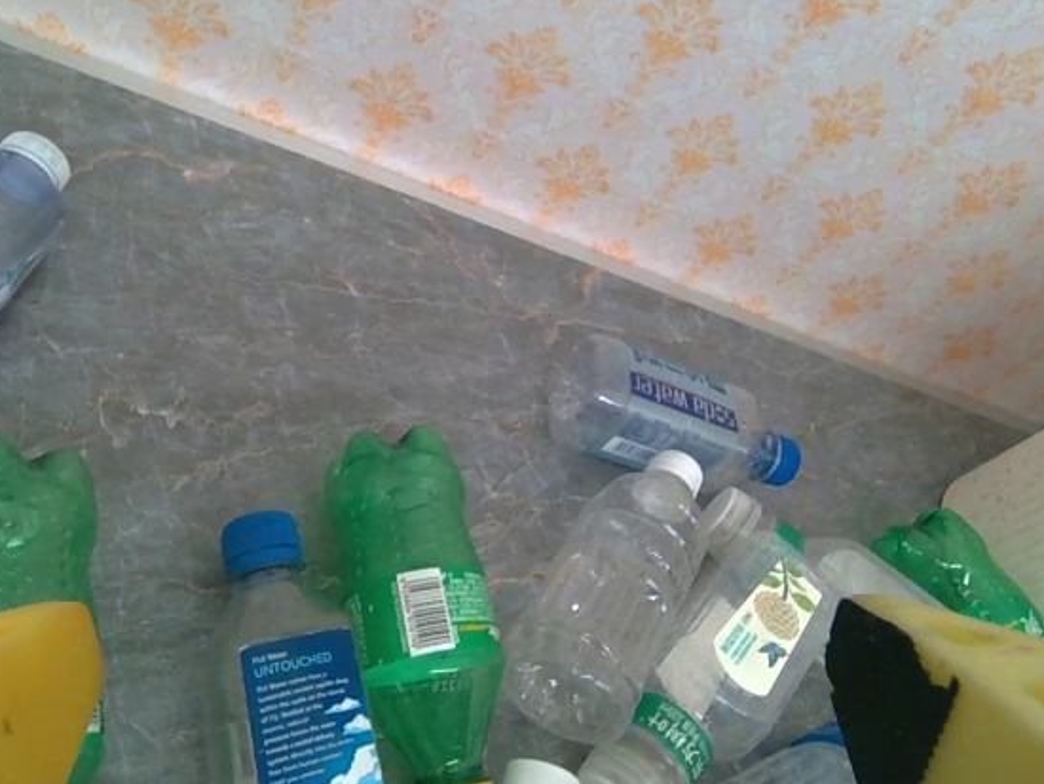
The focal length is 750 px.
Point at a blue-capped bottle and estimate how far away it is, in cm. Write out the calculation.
Pixel: (291, 729)
Opposite edges: (213, 662), (357, 662)
Size in the image = 357 - 213 = 144 px
Actual size ≈ 5.0 cm
Depth = focal length × actual size / size in the image = 750 × 5.0 / 144 = 26.0 cm
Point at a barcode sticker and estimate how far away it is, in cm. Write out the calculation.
Pixel: (422, 587)
Opposite edges: (418, 569), (434, 651)
Size in the image = √((434 - 418)² + (651 - 569)²) = 84 px
Actual size ≈ 3.0 cm
Depth = focal length × actual size / size in the image = 750 × 3.0 / 84 = 26.8 cm
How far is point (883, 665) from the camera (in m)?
0.081
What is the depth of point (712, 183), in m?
0.551
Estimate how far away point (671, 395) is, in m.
0.419
